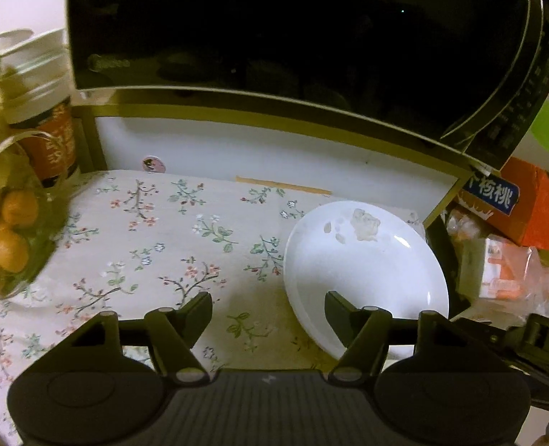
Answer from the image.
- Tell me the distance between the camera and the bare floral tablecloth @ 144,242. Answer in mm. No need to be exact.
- 218 mm
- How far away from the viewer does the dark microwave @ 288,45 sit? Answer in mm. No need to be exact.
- 150 mm
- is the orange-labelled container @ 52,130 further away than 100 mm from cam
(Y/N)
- Y
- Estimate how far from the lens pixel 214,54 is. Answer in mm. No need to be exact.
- 155 mm
